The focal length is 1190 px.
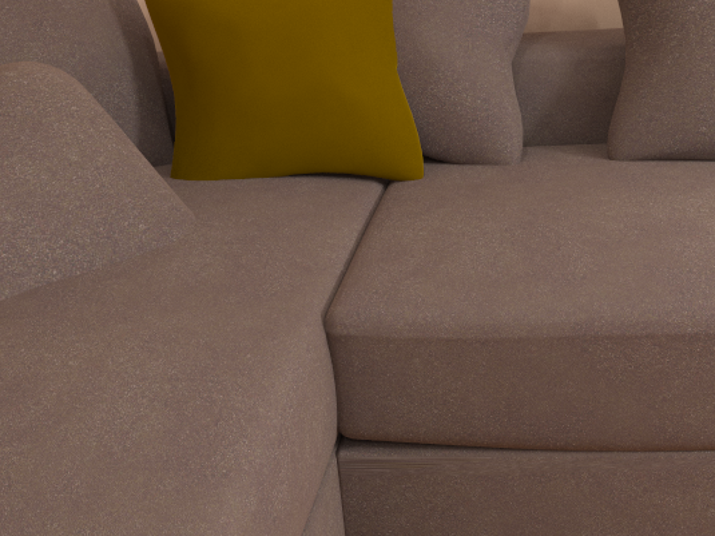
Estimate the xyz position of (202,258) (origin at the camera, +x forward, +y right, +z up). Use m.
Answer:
(2.11, -0.27, 0.02)

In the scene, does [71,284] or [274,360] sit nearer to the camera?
[274,360]

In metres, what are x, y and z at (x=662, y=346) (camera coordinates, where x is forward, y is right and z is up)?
(1.81, 0.47, -0.12)

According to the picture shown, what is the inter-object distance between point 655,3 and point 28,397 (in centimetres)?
154

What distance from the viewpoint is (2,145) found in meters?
2.09

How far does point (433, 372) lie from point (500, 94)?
2.91 ft

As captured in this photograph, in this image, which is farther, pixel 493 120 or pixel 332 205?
pixel 493 120

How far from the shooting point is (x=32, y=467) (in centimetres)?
151

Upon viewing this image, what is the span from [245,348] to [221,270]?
1.00ft

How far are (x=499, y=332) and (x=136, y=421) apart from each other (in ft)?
1.90

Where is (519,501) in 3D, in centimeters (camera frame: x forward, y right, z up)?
(197, 27, -38)

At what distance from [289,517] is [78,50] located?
1.38 meters

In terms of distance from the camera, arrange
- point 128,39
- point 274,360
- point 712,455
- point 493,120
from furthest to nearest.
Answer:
point 128,39 → point 493,120 → point 712,455 → point 274,360

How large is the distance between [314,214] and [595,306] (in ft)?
2.27

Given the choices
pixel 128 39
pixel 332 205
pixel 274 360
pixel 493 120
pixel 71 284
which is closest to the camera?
pixel 274 360

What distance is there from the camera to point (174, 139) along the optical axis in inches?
114

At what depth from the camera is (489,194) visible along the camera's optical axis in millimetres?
2336

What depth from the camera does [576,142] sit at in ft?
8.96

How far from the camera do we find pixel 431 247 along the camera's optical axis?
2098mm

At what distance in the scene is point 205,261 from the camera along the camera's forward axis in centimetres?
210

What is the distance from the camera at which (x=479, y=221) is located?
7.16 ft

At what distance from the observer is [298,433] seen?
67.0 inches

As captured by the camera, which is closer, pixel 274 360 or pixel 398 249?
pixel 274 360
